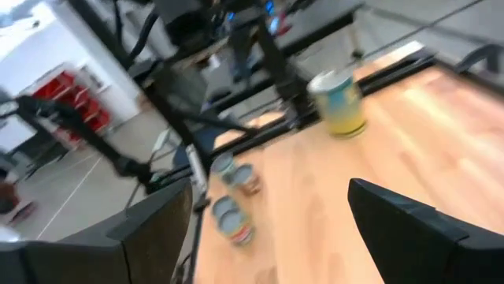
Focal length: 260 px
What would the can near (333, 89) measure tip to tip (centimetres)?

11.3 cm.

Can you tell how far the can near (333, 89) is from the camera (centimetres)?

37.1 cm.

